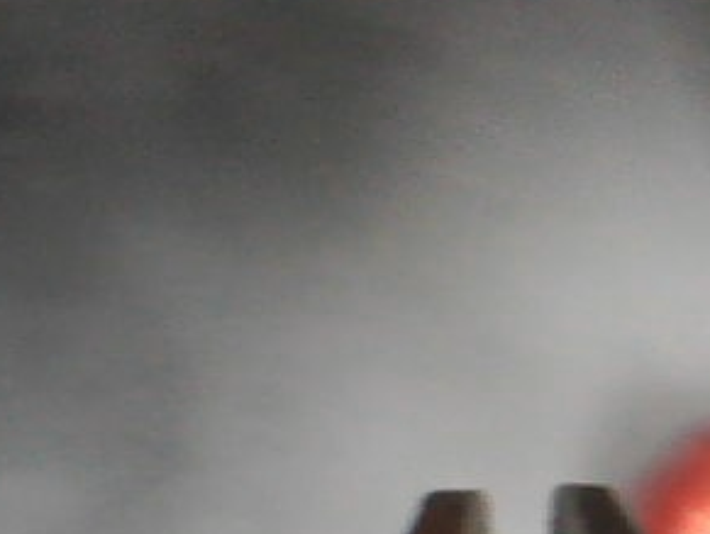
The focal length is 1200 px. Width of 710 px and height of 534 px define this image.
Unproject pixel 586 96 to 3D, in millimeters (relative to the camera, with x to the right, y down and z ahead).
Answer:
(67, -50, 347)

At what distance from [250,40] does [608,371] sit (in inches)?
5.89

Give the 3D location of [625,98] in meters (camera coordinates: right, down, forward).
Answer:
(0.081, -0.051, 0.357)

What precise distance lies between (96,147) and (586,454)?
0.173 metres

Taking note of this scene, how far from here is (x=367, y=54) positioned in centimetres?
34.9

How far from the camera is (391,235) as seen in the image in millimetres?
319

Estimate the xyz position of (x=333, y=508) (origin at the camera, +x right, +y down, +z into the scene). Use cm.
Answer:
(-0.6, 7.2, 36.5)

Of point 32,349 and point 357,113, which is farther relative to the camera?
point 32,349

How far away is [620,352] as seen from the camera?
1.153ft

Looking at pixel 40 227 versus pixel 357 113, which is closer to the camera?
pixel 357 113

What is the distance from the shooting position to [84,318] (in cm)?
37.5

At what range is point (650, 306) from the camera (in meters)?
0.349

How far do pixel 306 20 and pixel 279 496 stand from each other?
0.142 m

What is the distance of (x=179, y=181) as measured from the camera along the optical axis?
1.180ft

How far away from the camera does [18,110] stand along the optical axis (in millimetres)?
390

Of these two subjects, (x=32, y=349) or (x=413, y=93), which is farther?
(x=32, y=349)

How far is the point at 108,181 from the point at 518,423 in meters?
0.140

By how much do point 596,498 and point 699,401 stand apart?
0.252 m

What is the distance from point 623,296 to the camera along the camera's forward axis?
0.349m

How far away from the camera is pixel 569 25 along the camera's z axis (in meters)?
0.353

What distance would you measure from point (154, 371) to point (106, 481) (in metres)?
0.035
